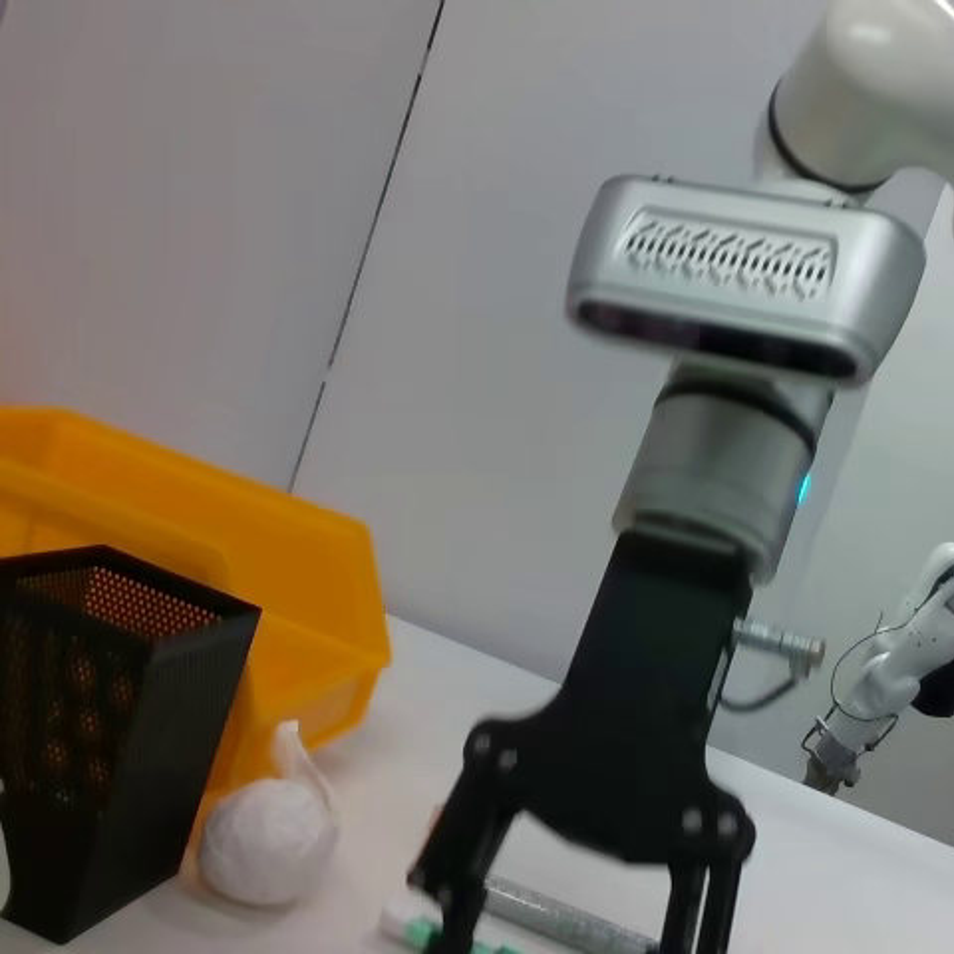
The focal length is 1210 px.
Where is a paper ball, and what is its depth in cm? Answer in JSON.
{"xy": [265, 837], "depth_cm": 46.5}
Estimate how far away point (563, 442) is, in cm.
91.4
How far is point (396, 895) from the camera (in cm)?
49.6
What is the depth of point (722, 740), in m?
0.91
